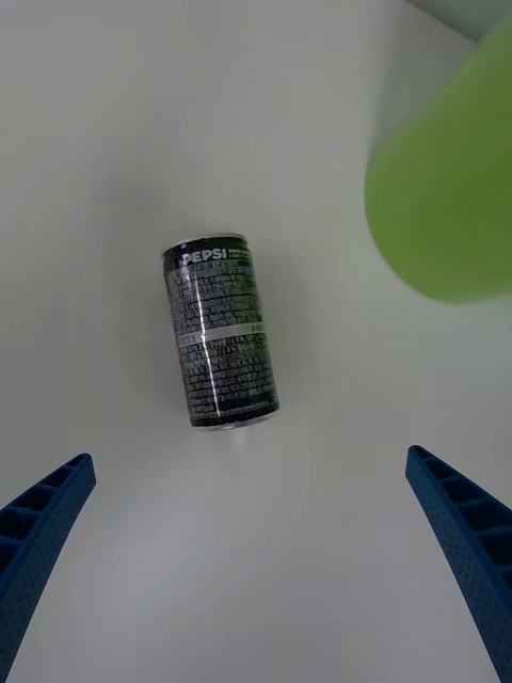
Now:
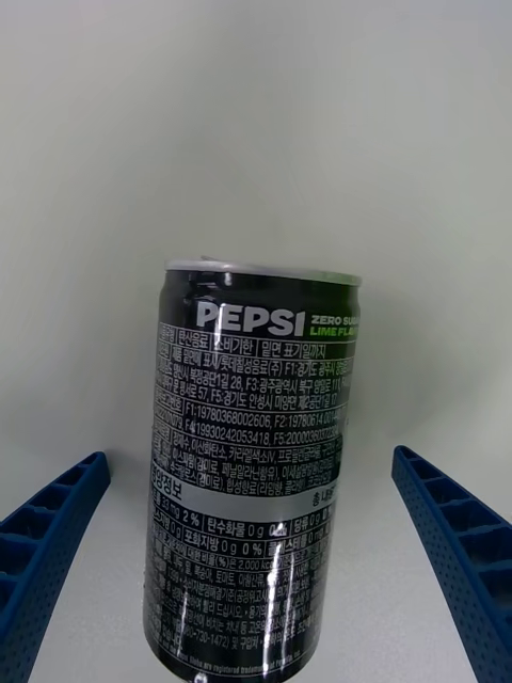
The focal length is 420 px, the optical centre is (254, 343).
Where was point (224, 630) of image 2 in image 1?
[230, 390]
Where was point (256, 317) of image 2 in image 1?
[207, 253]
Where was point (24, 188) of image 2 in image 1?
[77, 244]
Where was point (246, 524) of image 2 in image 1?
[226, 339]
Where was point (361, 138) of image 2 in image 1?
[234, 187]
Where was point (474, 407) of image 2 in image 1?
[333, 303]
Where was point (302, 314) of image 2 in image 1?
[224, 249]
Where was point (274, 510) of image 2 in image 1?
[236, 330]
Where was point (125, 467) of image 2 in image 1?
[160, 371]
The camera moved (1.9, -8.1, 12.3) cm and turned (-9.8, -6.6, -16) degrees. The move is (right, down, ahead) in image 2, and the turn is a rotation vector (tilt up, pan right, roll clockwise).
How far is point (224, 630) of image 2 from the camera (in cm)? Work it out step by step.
In image 1: (230, 390)
Lens distortion: small
With the camera's turn undone = (230, 390) rotated by (9.8, 6.6, 16) degrees = (276, 317)
Disparity in y = 317 - 630 = -313 px
Pixels from centre = 317 - 343 = -26 px
Depth = (focal length × move down - pixels from centre × move ahead) / disparity = (420 × (-8.1) - (-26) × 12.3) / (-313) = (-3402 - (-319.8)) / (-313) = -3082.2 / (-313) = 9.8 cm
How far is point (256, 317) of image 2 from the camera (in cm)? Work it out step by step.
In image 1: (207, 253)
Lens distortion: small
With the camera's turn undone = (207, 253) rotated by (9.8, 6.6, 16) degrees = (292, 172)
Disparity in y = 172 - 317 = -145 px
Pixels from centre = 172 - 343 = -171 px
Depth = (focal length × move down - pixels from centre × move ahead) / disparity = (420 × (-8.1) - (-171) × 12.3) / (-145) = (-3402 - (-2103.3)) / (-145) = -1298.7 / (-145) = 9.0 cm
